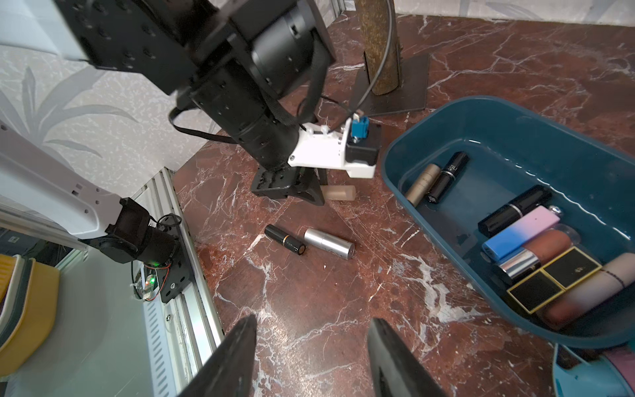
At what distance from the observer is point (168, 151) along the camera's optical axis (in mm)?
673

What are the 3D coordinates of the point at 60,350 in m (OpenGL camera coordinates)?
(-0.537, -0.303, -0.480)

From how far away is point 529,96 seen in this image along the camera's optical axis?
1.063ft

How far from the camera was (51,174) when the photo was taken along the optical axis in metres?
0.285

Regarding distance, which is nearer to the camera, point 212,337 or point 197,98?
point 197,98

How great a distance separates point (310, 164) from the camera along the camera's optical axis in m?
0.235

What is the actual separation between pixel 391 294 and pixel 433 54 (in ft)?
1.441

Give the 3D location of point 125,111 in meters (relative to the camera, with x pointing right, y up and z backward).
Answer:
(-0.469, 0.210, -0.568)

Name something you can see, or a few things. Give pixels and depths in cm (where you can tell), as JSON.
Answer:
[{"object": "silver lipstick", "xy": [329, 242], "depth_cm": 32.1}, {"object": "storage box", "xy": [405, 147], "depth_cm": 31.2}, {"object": "beige lipstick", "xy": [339, 193]}, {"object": "black lipstick", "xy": [285, 239], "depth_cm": 35.6}]

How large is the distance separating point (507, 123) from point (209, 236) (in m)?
0.509

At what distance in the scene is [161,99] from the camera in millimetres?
595

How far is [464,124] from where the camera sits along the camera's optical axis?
310 mm

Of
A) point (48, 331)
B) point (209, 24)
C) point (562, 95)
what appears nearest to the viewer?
point (209, 24)

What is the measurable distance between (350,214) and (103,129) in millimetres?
649

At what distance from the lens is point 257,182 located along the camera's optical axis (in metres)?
0.266

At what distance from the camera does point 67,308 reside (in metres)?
0.541

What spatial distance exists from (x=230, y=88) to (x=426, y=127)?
25.4 centimetres

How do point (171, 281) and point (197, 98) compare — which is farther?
point (171, 281)
